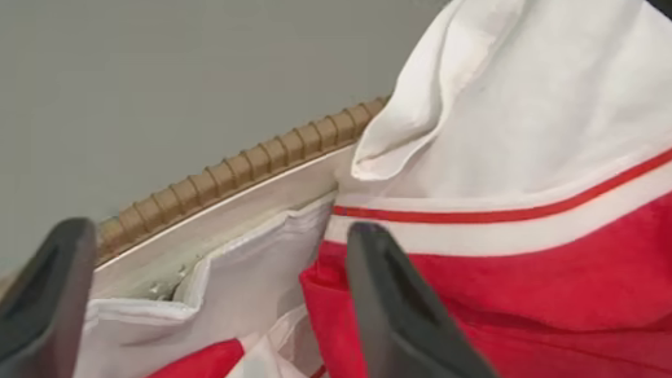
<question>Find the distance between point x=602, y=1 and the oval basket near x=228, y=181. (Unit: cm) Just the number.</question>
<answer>12.3</answer>
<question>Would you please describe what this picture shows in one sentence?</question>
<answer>Two dark, blurry gripper fingers are in front of red and white fabric lying in and over a container with a ribbed tan rim, with a plain grey surface behind it.</answer>
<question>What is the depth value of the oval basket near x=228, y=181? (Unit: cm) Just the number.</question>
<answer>20.0</answer>
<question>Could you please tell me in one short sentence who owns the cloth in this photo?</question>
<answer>I'm sorry, but I can't tell who owns it from the photo.</answer>
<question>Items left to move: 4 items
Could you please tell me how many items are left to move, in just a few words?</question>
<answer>4 items</answer>
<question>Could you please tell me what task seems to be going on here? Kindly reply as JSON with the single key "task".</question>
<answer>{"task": "handling clothes or fabric at a container with a gripper"}</answer>
